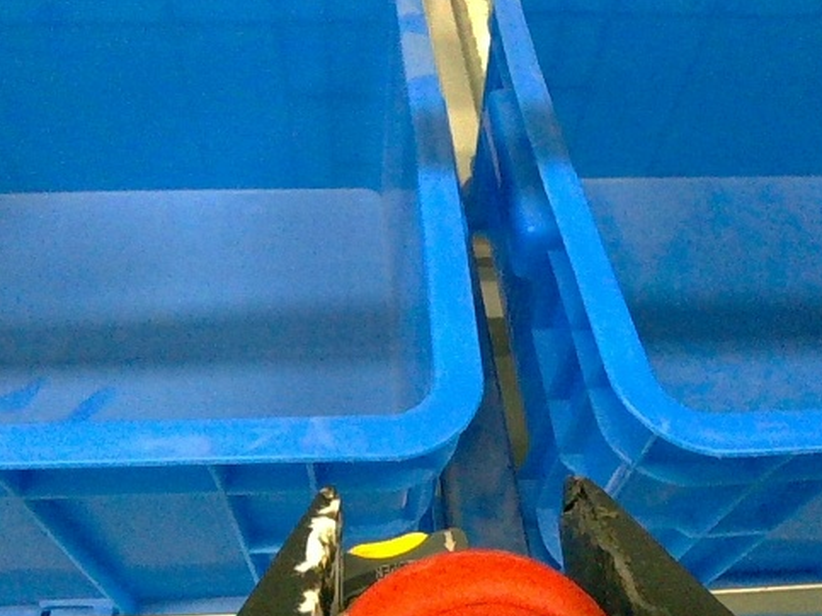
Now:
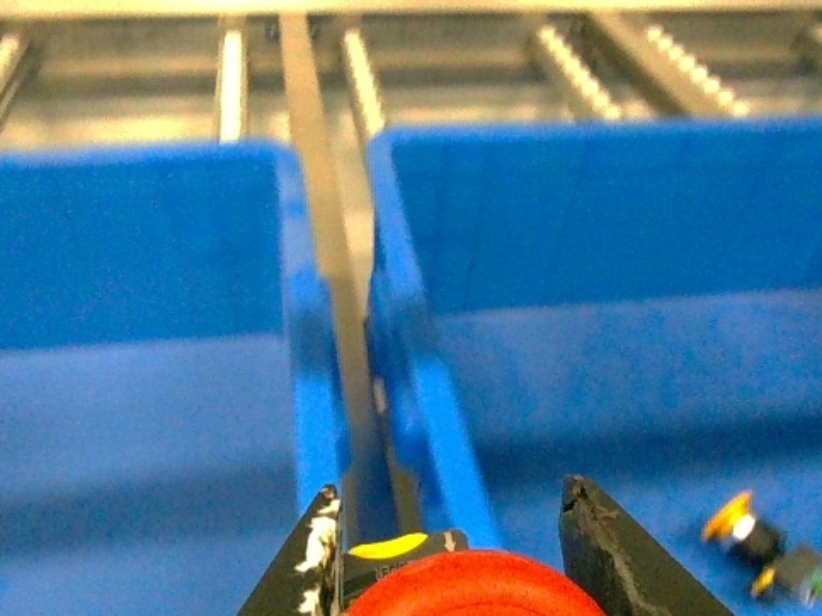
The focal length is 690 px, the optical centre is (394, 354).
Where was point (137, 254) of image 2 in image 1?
[242, 85]
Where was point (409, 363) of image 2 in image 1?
[536, 167]
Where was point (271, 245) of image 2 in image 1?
[378, 83]
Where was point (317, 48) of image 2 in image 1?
out of view
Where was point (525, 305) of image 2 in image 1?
[630, 172]
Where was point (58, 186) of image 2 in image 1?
[171, 2]
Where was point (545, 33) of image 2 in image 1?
out of view
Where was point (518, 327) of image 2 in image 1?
[621, 194]
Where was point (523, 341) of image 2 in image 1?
[626, 207]
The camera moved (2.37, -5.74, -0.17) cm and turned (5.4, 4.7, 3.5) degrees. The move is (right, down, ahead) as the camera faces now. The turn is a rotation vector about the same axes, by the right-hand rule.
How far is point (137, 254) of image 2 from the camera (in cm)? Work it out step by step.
Match in image 1: (242, 85)
Lens distortion: small
With the camera's turn undone = (242, 85) rotated by (-5.4, -4.7, -3.5) degrees = (173, 164)
Disparity in y = 164 - 254 = -90 px
Pixels from centre = 164 - 354 = -190 px
Depth = (focal length * move down - pixels from centre * move ahead) / disparity = (690 * (-5.74) - (-190) * (-0.17)) / (-90) = (-3960.6 - 32.3) / (-90) = -3992.9 / (-90) = 44.4 cm
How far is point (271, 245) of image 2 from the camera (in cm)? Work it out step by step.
Match in image 1: (378, 83)
Lens distortion: small
With the camera's turn undone = (378, 83) rotated by (-5.4, -4.7, -3.5) degrees = (308, 157)
Disparity in y = 157 - 245 = -88 px
Pixels from centre = 157 - 354 = -197 px
Depth = (focal length * move down - pixels from centre * move ahead) / disparity = (690 * (-5.74) - (-197) * (-0.17)) / (-88) = (-3960.6 - 33.49) / (-88) = -3994.09 / (-88) = 45.4 cm
